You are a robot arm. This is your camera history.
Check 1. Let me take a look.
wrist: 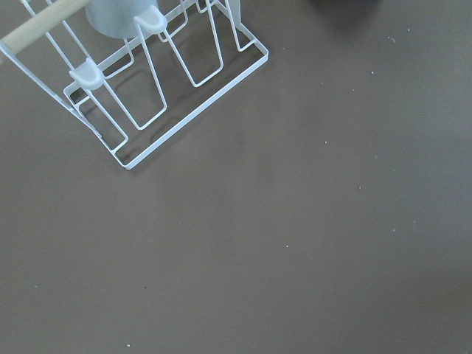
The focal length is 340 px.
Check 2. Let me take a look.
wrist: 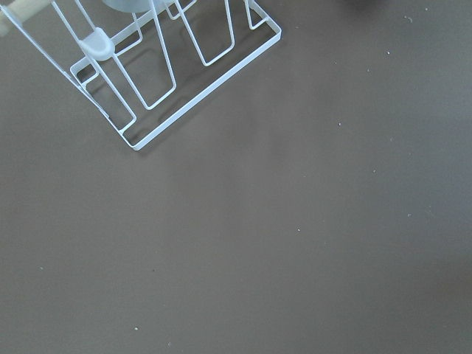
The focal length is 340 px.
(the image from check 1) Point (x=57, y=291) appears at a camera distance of 384 mm.
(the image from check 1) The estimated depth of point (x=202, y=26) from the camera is 452 mm.
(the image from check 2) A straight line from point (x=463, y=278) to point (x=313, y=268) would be 157 mm long.
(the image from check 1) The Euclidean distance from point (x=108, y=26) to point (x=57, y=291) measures 292 mm.
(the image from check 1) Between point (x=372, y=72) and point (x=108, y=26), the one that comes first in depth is point (x=108, y=26).
